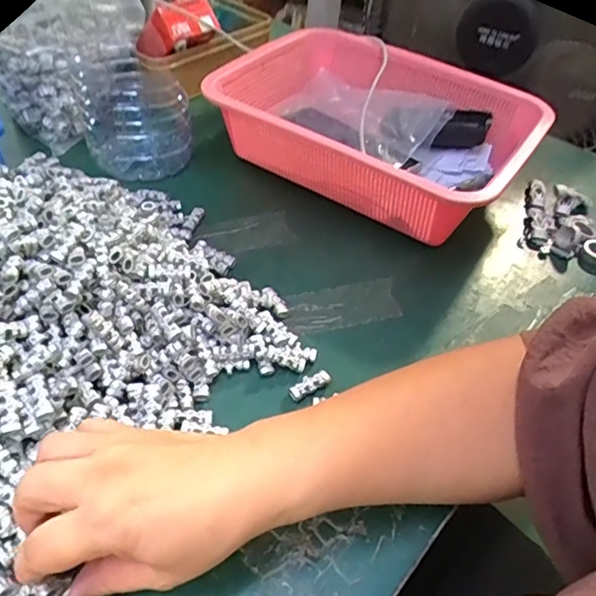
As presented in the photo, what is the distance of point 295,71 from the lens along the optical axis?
0.592m

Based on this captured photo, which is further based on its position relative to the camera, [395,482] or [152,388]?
[152,388]

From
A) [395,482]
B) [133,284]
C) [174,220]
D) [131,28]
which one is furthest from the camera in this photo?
[131,28]

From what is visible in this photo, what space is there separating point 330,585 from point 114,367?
18.7cm

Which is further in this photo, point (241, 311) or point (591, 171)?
point (591, 171)

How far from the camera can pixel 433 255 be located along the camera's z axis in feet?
1.601

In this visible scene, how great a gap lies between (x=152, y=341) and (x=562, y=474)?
0.265m

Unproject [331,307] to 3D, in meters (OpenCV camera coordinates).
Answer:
(0.027, 0.008, 0.433)

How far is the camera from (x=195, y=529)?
0.243m

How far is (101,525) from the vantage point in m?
0.235

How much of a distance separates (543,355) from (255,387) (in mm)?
189

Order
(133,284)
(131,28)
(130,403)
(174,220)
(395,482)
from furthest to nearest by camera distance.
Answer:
(131,28)
(174,220)
(133,284)
(130,403)
(395,482)

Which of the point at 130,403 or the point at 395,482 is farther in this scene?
the point at 130,403

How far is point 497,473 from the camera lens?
0.966ft

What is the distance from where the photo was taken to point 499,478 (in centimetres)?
29.5

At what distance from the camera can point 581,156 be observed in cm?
63.0

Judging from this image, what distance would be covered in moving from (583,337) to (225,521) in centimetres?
22.5

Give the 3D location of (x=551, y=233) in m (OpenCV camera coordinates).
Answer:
(0.244, -0.063, 0.512)

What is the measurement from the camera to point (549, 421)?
0.914 ft

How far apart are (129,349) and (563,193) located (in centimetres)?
44.6

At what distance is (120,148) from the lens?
1.705ft

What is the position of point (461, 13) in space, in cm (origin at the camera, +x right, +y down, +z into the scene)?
(18.6, -32.3, 60.2)

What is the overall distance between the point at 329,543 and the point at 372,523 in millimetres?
29
